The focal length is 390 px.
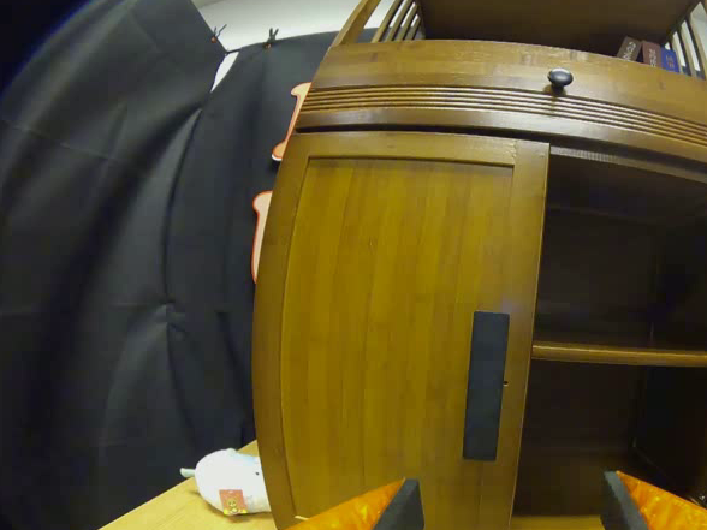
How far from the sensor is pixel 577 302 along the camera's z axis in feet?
1.953

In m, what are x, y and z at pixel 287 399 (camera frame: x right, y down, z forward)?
(-0.076, 0.149, 0.373)

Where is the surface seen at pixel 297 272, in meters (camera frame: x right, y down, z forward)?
(-0.056, 0.007, 0.382)

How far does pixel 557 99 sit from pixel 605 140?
0.071 meters

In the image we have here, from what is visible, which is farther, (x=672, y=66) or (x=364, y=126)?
(x=672, y=66)

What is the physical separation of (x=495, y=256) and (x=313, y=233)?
17.8 centimetres

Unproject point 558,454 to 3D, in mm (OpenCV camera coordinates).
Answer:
(362, 415, 568)

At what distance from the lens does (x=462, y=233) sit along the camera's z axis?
13.37 inches

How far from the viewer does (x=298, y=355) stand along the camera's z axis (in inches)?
14.69

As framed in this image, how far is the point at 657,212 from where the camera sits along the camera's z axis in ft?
1.416

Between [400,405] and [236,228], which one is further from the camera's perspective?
[236,228]

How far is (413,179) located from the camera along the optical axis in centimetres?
36.0

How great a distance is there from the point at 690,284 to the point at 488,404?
1.372 ft

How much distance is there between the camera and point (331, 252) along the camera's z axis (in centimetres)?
37.5

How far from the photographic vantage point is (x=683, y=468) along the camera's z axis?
0.312 meters

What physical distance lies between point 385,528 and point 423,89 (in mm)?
414

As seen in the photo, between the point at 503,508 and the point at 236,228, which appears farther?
the point at 236,228

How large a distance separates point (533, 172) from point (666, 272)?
0.418 metres

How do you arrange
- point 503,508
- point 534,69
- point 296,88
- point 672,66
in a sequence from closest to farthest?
point 503,508, point 534,69, point 672,66, point 296,88

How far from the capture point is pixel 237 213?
1019 mm

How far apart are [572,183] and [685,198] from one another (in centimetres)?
14.9

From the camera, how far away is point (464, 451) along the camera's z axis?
28.2cm

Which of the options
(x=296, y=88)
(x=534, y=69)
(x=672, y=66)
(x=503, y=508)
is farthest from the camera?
(x=296, y=88)
